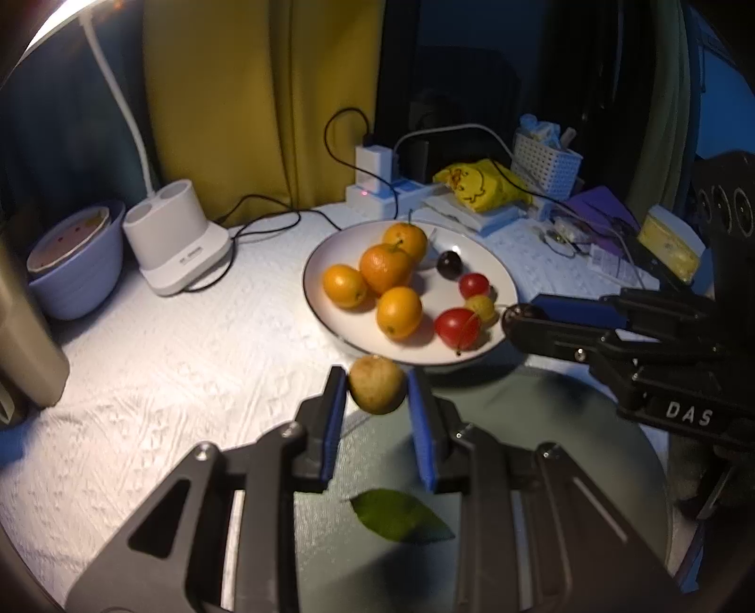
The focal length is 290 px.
Which direction, left or right, would you tug the white basket located at (557, 169) to get it farther from the middle of the image?
Answer:
right
If both were the same real size, which would look smaller in the photo: the orange located at (399, 307) or the small brownish-green fruit located at (376, 379)?
Answer:
the orange
Were the two exactly the same model, which would appear bigger in this gripper's view, the orange located at (399, 307) or the small brownish-green fruit located at (376, 379)?
Answer:
the small brownish-green fruit
